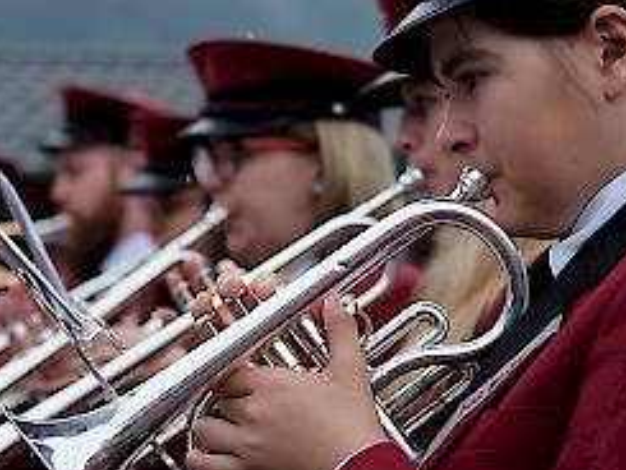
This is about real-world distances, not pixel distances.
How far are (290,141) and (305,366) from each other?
89.8 inches

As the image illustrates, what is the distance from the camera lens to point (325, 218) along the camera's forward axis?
4.59m

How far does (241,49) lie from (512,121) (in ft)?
8.29

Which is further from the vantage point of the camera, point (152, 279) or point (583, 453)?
point (152, 279)

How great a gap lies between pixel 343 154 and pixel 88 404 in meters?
1.20

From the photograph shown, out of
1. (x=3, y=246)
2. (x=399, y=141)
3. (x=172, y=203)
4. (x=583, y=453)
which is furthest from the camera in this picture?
(x=172, y=203)

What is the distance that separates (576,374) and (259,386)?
39 centimetres

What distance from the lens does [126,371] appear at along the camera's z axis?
10.8 ft

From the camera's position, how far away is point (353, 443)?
7.30ft

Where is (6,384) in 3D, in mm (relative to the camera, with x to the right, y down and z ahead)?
(-747, 364, 4467)

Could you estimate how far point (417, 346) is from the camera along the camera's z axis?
2.65 meters

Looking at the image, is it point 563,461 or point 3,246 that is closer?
point 563,461

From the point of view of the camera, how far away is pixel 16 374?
447 cm

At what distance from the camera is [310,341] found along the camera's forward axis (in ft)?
7.83

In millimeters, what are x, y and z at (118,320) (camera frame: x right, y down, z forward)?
(-488, 215, 4619)

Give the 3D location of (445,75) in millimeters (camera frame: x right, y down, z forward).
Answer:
(171, -206, 2382)

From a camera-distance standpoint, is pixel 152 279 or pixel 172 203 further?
pixel 172 203

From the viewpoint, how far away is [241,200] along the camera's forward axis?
4601mm

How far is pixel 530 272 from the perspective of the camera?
8.45 ft

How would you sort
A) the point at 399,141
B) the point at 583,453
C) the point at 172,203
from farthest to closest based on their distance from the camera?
1. the point at 172,203
2. the point at 399,141
3. the point at 583,453

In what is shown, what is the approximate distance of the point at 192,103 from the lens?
18.2 m

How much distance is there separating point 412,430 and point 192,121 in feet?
8.74

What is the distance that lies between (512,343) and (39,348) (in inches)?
91.4
